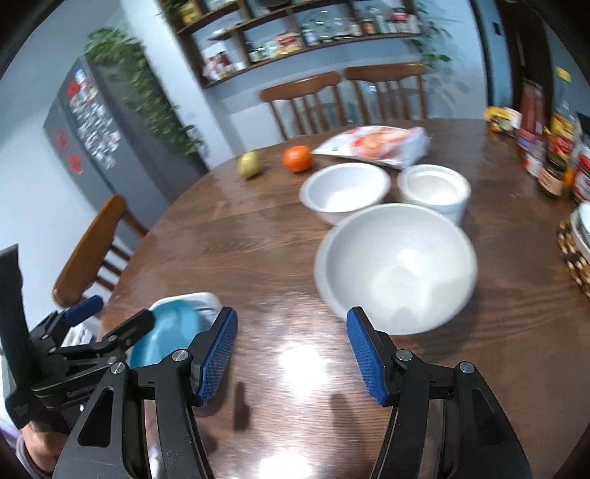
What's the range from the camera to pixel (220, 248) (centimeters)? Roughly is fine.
Looks like 37 cm.
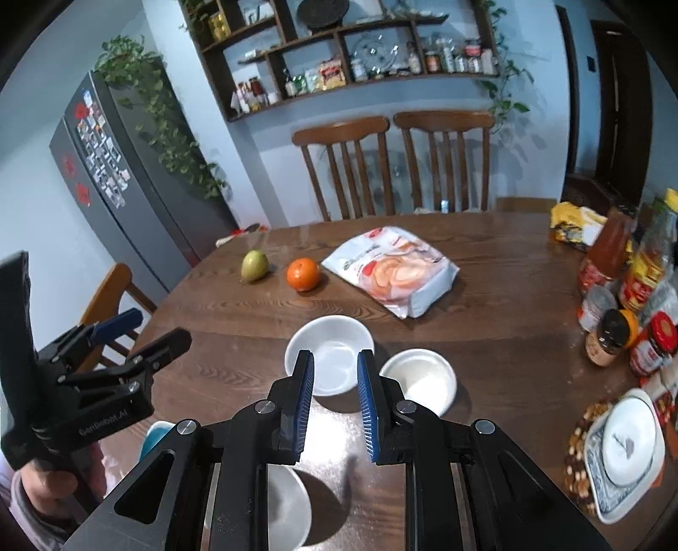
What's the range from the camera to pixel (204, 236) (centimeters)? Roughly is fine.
Looks like 134 cm.
